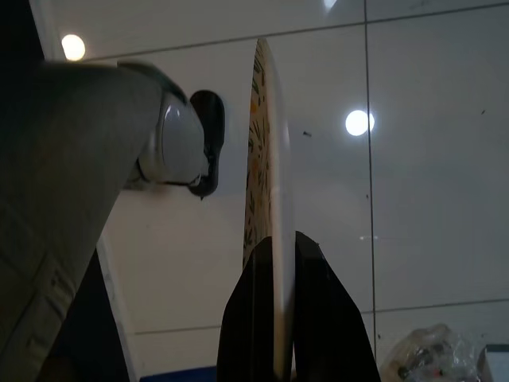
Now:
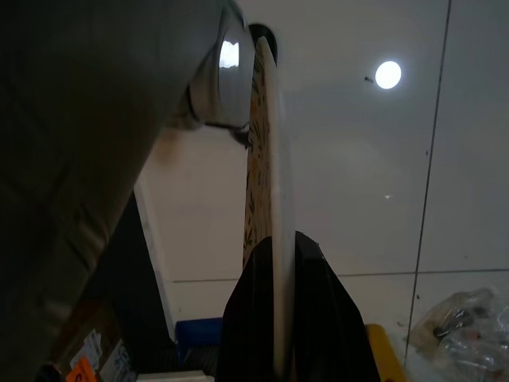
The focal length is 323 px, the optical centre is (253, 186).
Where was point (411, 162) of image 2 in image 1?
[354, 205]
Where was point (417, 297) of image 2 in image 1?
[378, 336]
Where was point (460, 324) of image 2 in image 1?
[422, 362]
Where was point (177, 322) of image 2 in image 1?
[141, 378]
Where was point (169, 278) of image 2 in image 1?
[132, 330]
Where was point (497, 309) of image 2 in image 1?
[455, 345]
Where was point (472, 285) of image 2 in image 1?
[428, 321]
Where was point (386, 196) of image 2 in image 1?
[335, 238]
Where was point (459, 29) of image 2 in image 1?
[378, 89]
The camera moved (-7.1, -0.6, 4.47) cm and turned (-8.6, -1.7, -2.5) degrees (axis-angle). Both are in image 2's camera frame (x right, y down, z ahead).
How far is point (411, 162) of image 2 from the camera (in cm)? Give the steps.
In image 1: (354, 205)
Lens distortion: small
With the camera's turn undone = (354, 205) rotated by (8.6, 1.7, 2.5) degrees = (365, 161)
Disparity in x = 365 − 411 = -46 px
Pixels from centre = 365 − 253 = 112 px
Depth = (focal length × move right − pixels from centre × move ahead) / disparity = (323 × (-7.1) − 112 × 4.47) / (-46) = (-2293.3 − 500.64) / (-46) = -2793.94 / (-46) = 60.7 cm
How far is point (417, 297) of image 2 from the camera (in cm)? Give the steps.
In image 1: (378, 336)
Lens distortion: small
With the camera's turn undone = (378, 336) rotated by (8.6, 1.7, 2.5) degrees = (376, 287)
Disparity in x = 376 − 417 = -41 px
Pixels from centre = 376 − 253 = 123 px
Depth = (focal length × move right − pixels from centre × move ahead) / disparity = (323 × (-7.1) − 123 × 4.47) / (-41) = (-2293.3 − 549.81) / (-41) = -2843.11 / (-41) = 69.3 cm
